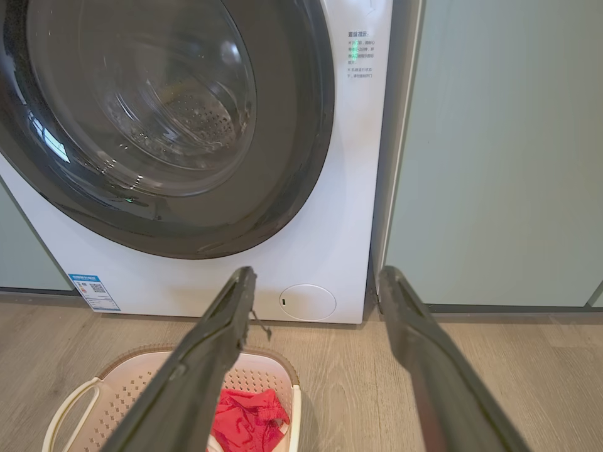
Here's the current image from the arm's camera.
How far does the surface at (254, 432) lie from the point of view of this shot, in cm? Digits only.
47.1
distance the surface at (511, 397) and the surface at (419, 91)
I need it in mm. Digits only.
550
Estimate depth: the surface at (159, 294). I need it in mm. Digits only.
638
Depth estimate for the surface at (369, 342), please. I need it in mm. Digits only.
638
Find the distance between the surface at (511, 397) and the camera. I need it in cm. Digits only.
53.1
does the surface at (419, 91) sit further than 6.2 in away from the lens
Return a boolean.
True
